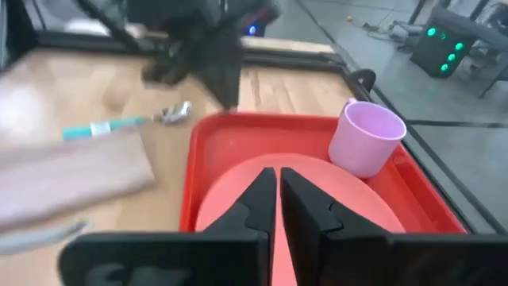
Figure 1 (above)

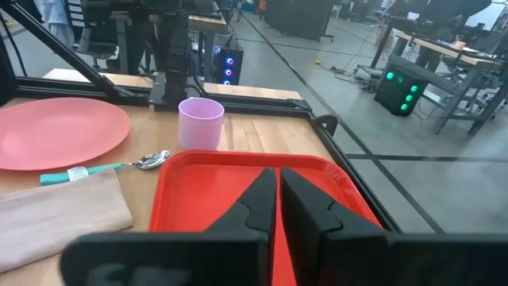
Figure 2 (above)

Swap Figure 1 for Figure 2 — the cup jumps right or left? Left.
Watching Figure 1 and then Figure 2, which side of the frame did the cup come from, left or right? Right.
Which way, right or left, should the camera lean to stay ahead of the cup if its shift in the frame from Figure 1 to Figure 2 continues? Left.
